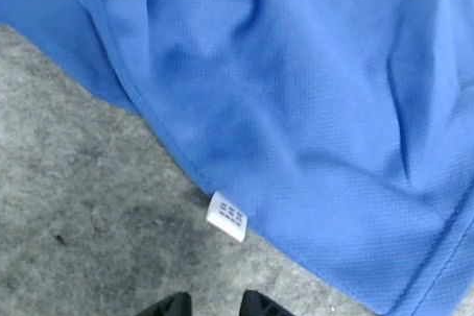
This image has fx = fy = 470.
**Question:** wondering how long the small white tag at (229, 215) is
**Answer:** I'd put the small white tag at (229, 215) at 1.6 cm.

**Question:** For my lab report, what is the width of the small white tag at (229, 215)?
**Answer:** About 1.0 cm across.

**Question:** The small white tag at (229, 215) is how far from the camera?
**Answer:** 16.8 cm.

